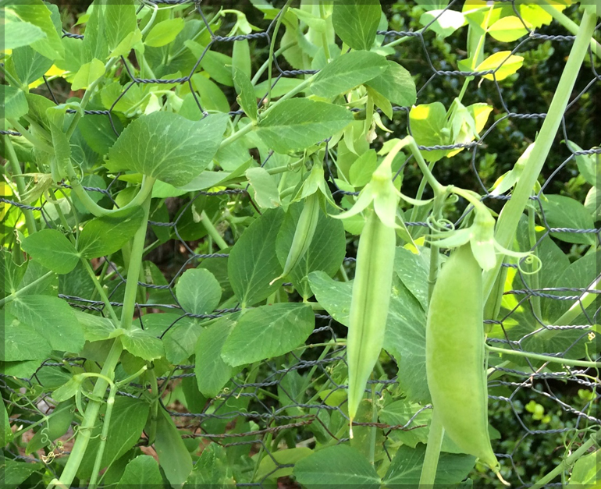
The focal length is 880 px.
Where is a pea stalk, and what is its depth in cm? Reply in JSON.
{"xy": [539, 147], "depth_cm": 31.8}
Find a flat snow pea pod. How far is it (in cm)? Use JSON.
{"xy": [460, 356], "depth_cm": 28.4}
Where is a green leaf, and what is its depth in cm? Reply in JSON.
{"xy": [168, 146], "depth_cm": 34.5}
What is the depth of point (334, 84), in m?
0.34
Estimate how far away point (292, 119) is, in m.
0.35
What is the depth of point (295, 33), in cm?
44.4
